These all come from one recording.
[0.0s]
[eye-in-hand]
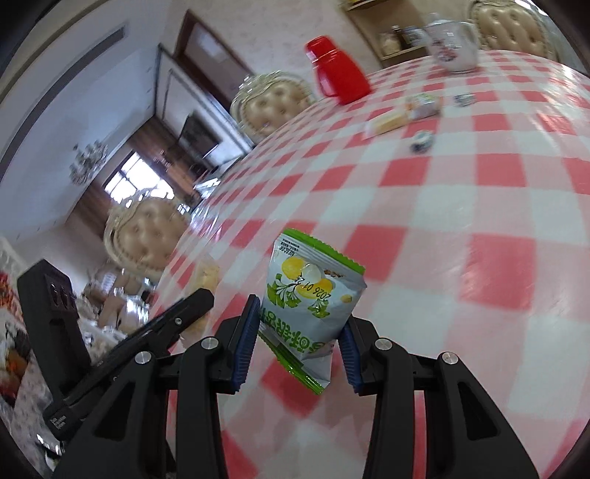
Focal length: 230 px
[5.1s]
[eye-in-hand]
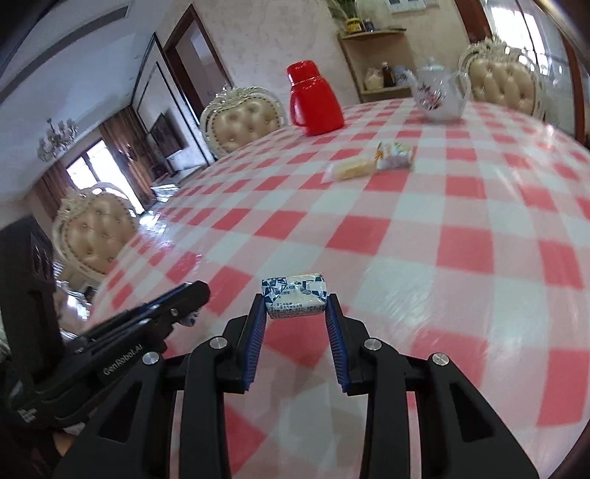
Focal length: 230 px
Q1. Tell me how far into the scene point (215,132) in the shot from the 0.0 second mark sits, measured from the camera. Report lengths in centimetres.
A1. 294.3

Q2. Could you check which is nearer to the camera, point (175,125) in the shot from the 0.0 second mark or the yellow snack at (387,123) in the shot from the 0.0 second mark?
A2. yellow snack at (387,123) in the shot from the 0.0 second mark

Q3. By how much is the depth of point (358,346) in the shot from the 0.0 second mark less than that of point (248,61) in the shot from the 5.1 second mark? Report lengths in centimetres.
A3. 116.3

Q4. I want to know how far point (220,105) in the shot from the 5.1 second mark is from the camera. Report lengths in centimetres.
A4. 115.5

